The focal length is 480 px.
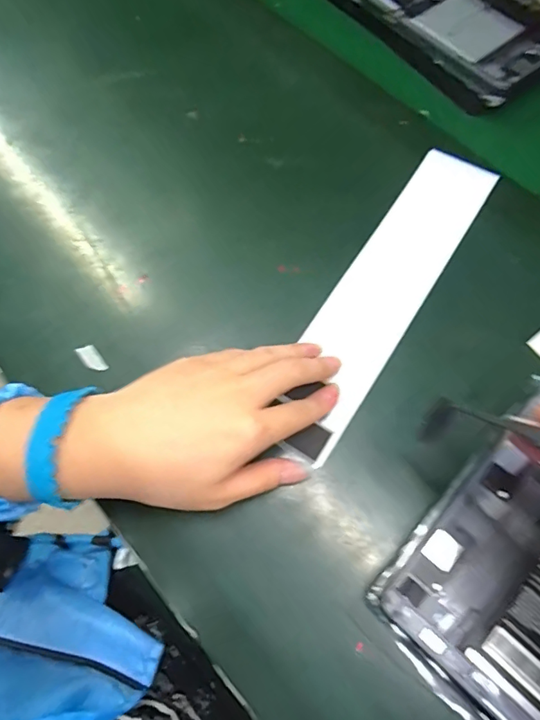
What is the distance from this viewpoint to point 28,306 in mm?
354

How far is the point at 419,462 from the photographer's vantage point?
12.03 inches

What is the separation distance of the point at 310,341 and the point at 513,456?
145 mm

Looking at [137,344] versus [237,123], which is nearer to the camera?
[137,344]

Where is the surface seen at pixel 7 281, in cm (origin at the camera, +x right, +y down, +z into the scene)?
(-19.9, -5.9, 36.3)

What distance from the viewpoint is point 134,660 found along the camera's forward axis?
35.0 cm

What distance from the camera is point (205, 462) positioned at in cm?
25.5

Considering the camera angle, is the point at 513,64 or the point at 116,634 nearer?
the point at 116,634

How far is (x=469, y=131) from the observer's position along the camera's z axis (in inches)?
16.71

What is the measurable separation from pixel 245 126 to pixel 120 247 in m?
0.155

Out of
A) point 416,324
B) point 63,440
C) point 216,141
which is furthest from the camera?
point 216,141

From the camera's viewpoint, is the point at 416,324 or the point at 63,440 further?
the point at 416,324

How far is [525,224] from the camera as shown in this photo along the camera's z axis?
1.192ft

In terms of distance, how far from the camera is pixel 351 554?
0.285 meters

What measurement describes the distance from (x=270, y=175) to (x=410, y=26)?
0.201m

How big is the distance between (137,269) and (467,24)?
14.49 inches

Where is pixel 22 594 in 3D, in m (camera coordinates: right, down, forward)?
(-0.190, 0.179, 0.367)

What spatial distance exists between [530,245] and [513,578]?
9.25 inches

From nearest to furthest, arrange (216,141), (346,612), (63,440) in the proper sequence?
(63,440), (346,612), (216,141)

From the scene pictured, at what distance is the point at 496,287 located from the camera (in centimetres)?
34.7

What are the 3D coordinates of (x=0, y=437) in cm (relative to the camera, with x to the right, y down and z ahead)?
(-14.3, 4.1, 25.6)

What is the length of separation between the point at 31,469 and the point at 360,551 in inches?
7.46

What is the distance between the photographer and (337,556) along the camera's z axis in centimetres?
28.6
